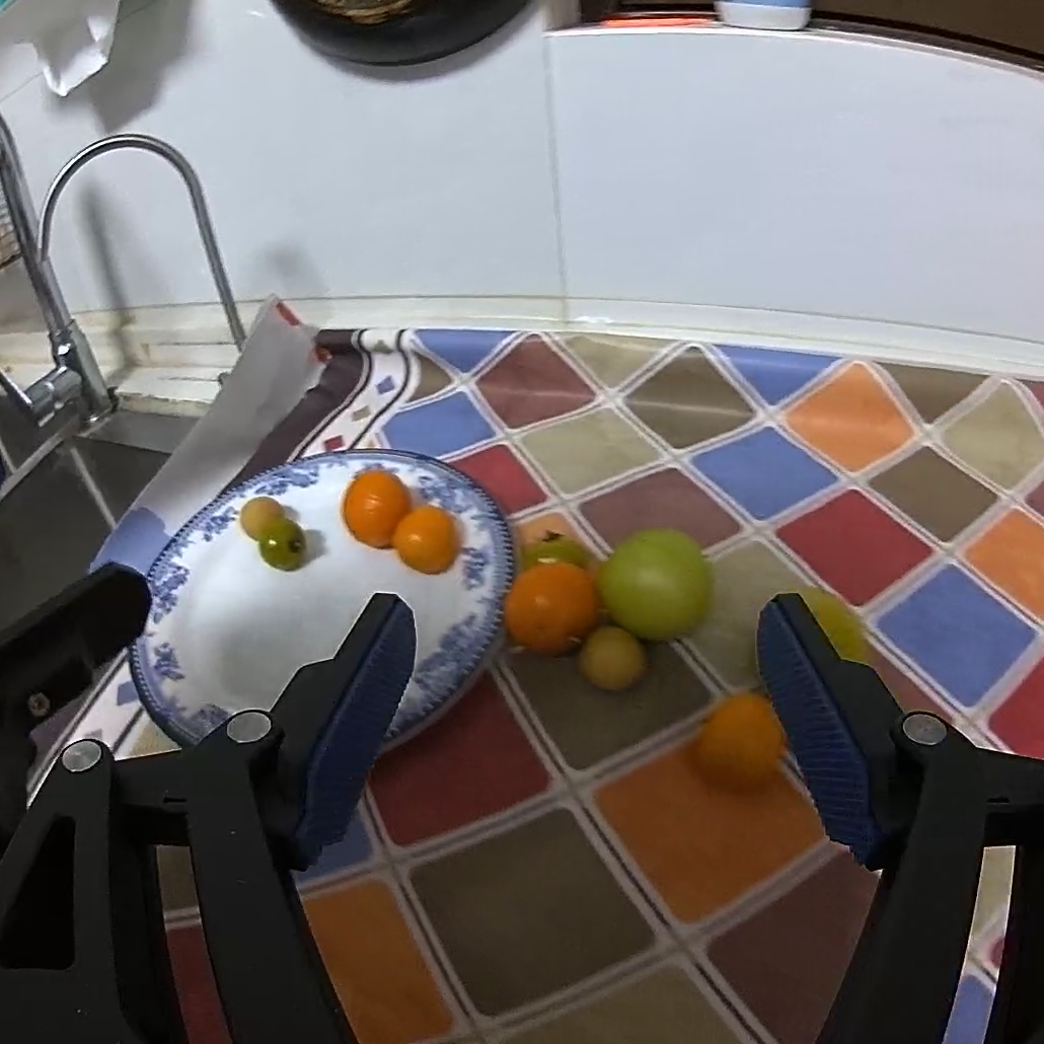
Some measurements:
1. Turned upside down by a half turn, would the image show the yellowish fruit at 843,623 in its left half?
yes
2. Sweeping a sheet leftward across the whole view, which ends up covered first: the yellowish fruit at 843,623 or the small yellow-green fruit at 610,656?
the yellowish fruit
